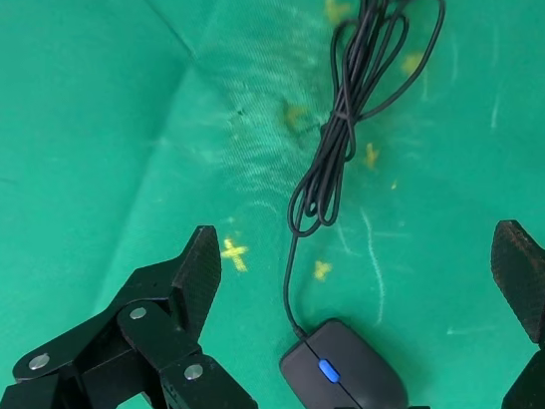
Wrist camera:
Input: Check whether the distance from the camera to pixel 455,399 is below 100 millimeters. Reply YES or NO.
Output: NO.
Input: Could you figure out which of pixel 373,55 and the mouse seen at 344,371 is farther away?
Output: That's the mouse seen at 344,371.
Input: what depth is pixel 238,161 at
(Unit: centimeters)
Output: It's about 23.5 centimeters away.
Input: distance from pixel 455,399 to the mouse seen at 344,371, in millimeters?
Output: That's roughly 124 millimeters.
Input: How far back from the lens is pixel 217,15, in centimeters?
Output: About 21.1 centimeters.
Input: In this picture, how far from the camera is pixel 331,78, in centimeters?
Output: Close to 23.1 centimeters.
